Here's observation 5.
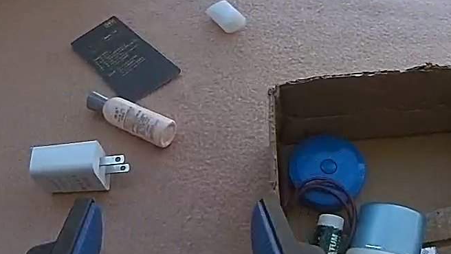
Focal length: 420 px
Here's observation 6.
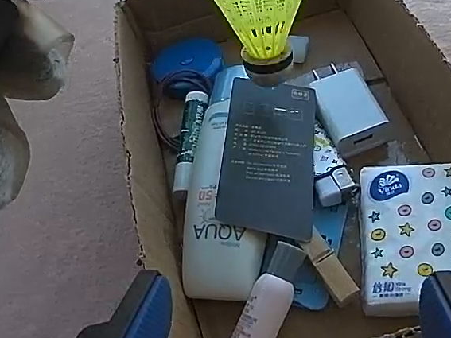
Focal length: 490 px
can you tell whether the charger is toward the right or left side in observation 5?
Left.
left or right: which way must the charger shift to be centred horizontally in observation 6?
Left.
